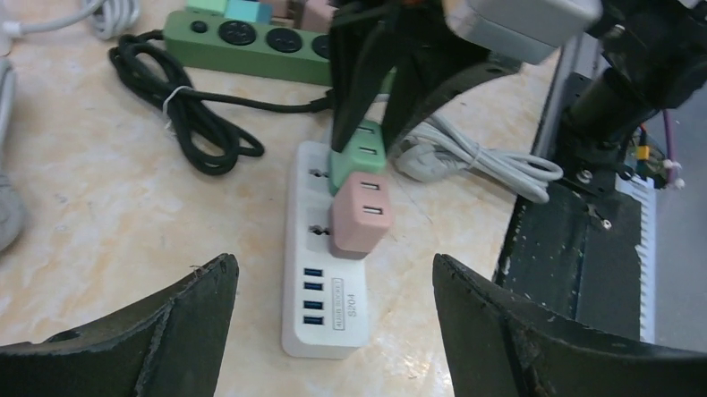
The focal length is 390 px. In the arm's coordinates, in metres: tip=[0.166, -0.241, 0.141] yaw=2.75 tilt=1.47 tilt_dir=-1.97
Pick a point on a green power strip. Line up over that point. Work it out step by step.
Green power strip: pixel (217, 44)
Where the gripper would land: (309, 339)
Error right in the image: about -0.098 m
Error up in the image: about 0.263 m
Image right, in the arm's axes = (cos(yaw), sin(yaw)) = (cos(2.75), sin(2.75)) = (-0.924, 0.382)
Image up, in the arm's axes = (-sin(yaw), cos(yaw)) = (-0.382, -0.924)
Move = error right * image right + error up * image up = -0.098 * (-0.924, 0.382) + 0.263 * (-0.382, -0.924) = (-0.010, -0.280) m
Goal = tip + move = (0.166, -0.241) + (-0.010, -0.280) = (0.156, -0.521) m
Length of the move = sqrt((-0.010)^2 + (-0.280)^2) = 0.280 m
Lined up already (within 0.02 m)? 0.280 >= 0.02, so no
